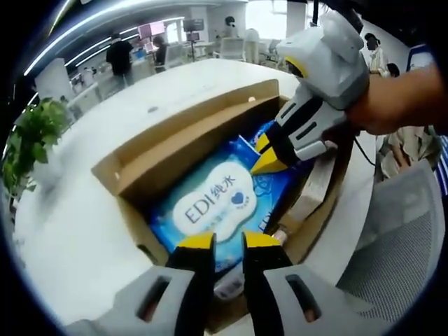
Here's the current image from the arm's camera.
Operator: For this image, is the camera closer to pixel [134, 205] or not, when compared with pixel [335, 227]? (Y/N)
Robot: Y
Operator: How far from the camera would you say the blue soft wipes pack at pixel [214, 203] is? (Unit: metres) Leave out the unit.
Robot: 0.168
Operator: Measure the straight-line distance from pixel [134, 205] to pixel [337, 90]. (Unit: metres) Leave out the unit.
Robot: 0.224
